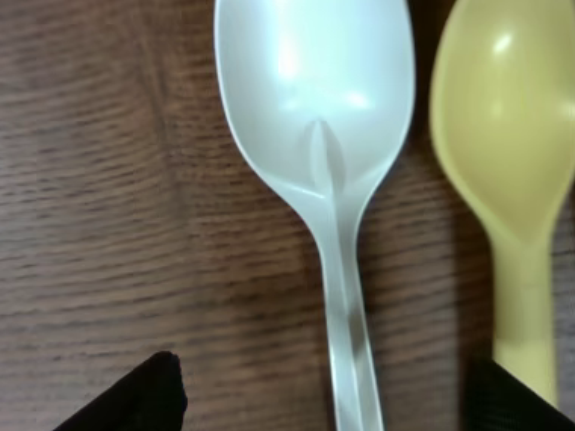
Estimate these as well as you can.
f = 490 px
How far does point (394, 56) sit from point (67, 368) in millimeters? A rough figure will do.
about 101 mm
If you measured from the camera, would point (286, 410) or point (342, 176) be closer?
point (342, 176)
Can you tell if point (182, 254) is more than 200 mm away from the camera?
nope
Give me the range from the camera to point (67, 368). [millimeters] A rough figure will do.
about 118 mm
Estimate the camera's range to point (112, 136). [millimeters] A rough figure will do.
about 107 mm
Does point (394, 56) fall at a range of less than 200 mm from the camera?
yep
Roughly how far is point (182, 254) from point (185, 5) in the actual scene in millimeters? A rough figure will do.
about 53 mm
